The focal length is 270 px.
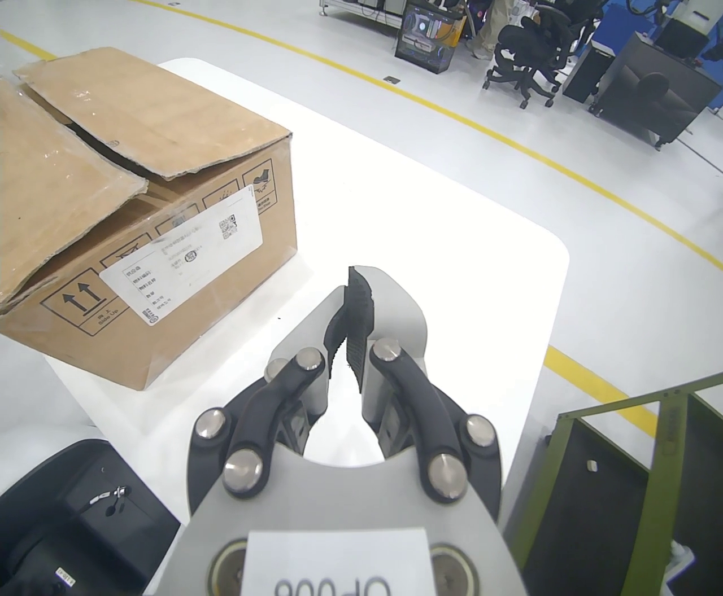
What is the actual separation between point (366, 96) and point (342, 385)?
2251 mm

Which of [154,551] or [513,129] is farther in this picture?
[513,129]

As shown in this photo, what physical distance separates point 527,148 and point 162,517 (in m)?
2.58

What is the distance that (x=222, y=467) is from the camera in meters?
0.06

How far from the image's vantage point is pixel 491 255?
411mm

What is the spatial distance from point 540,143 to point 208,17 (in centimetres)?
324.4

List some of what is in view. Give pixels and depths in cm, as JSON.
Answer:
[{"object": "bin", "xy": [622, 481], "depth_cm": 71.3}, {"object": "box", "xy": [142, 204], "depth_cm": 17.5}]

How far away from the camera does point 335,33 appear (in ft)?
8.31

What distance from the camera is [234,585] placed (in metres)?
0.05

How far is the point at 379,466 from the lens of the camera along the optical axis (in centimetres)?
6.1

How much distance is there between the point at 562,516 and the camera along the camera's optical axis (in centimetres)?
65.5

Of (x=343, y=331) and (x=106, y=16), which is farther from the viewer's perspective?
(x=106, y=16)

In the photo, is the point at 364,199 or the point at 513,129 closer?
the point at 364,199

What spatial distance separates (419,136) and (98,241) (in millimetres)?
1971

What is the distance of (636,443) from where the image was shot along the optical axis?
3.021 ft

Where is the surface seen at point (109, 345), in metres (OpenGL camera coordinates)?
(-0.183, -0.040, -0.200)

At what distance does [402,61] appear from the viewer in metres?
2.38

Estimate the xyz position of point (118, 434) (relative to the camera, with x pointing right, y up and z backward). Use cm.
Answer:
(-21.7, -13.3, -24.5)
